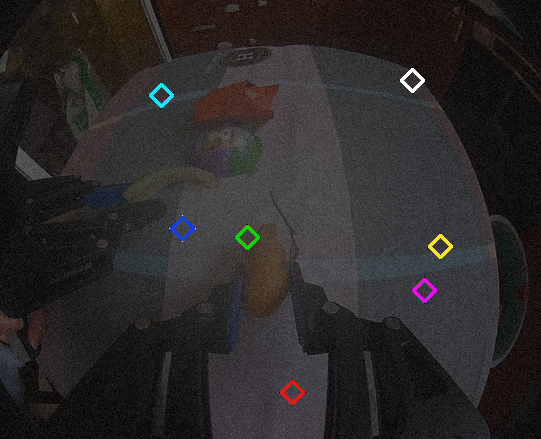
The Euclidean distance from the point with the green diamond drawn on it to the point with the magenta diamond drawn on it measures 13.7 centimeters.
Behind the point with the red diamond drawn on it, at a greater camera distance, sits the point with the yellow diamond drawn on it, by 2.7 centimeters.
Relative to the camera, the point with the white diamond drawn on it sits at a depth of 22.2 centimeters.
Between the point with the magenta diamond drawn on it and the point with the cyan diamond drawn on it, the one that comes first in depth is the point with the magenta diamond drawn on it.
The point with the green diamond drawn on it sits 14.1 centimeters from the camera.
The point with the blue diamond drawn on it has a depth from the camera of 14.9 centimeters.
